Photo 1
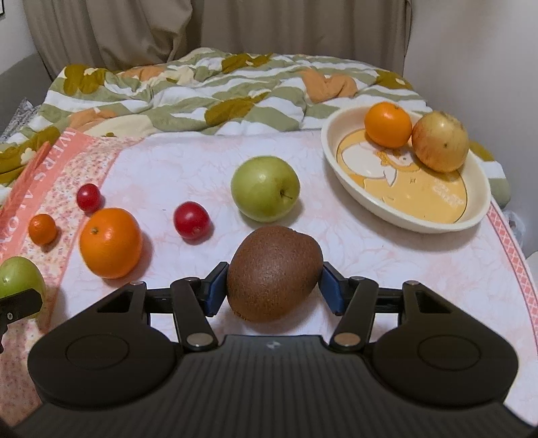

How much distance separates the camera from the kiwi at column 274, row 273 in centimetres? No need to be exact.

12 centimeters

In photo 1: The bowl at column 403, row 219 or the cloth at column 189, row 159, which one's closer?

the bowl

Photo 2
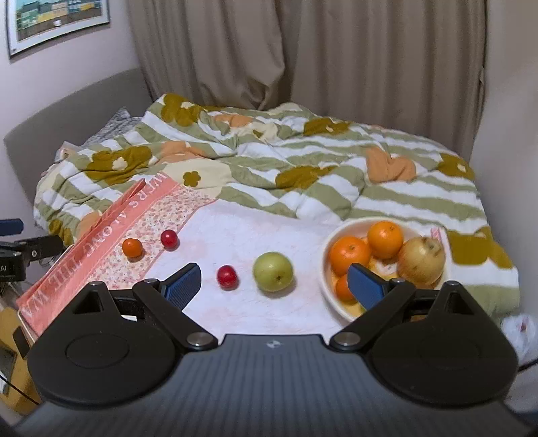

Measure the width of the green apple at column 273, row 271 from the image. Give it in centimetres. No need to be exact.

5 centimeters

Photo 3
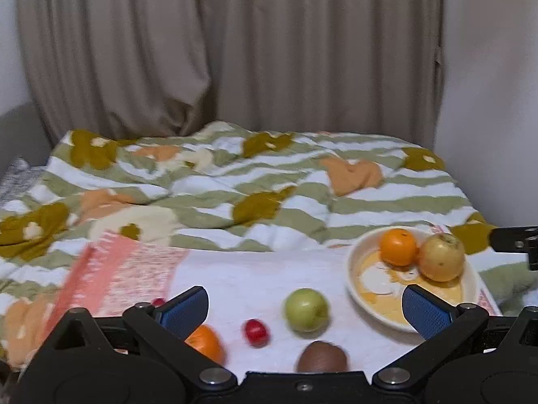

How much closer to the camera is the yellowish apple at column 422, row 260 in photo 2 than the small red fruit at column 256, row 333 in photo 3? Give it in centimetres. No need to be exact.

5 centimeters

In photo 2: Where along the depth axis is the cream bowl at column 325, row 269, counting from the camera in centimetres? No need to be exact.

33 centimeters

